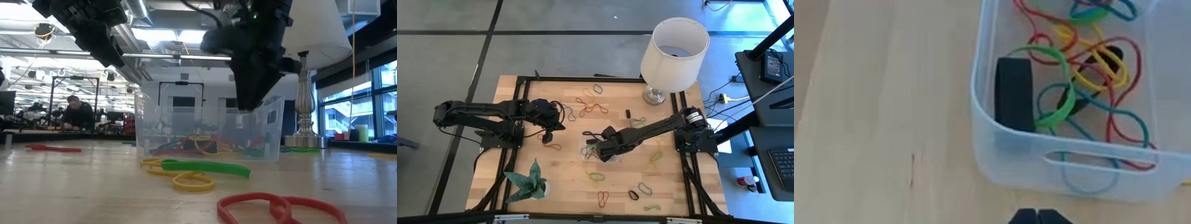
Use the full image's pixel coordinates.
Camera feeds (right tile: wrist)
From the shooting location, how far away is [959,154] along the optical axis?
11.19 inches

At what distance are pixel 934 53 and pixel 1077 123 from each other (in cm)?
11.1

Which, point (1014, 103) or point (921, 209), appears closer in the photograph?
point (921, 209)

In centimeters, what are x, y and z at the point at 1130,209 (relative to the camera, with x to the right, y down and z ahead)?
(8.4, 6.0, 27.9)

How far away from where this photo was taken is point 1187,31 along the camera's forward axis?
1.194ft

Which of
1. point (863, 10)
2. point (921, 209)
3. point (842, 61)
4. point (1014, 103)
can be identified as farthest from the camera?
point (863, 10)

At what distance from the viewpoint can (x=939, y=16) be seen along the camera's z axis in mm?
341

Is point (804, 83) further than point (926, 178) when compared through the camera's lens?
Yes

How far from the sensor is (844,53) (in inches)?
12.37

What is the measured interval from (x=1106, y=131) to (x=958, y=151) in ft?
0.32

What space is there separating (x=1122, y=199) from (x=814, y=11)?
0.25 metres

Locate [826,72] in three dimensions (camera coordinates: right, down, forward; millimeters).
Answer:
(-110, -26, 304)

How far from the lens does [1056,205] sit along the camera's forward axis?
275mm

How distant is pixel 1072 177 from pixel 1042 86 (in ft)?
0.27

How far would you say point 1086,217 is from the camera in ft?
0.89

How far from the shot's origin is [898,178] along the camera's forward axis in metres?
0.27

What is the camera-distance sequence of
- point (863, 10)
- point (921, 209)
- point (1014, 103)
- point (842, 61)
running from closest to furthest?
point (921, 209) → point (1014, 103) → point (842, 61) → point (863, 10)

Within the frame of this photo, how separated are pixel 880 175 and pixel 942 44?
0.11 metres

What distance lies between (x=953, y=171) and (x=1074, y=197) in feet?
0.25

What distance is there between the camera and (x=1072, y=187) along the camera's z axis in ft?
0.88

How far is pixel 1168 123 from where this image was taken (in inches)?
12.45

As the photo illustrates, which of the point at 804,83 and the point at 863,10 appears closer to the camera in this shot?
the point at 804,83

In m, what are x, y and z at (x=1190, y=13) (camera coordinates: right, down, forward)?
(0.158, -0.078, 0.375)
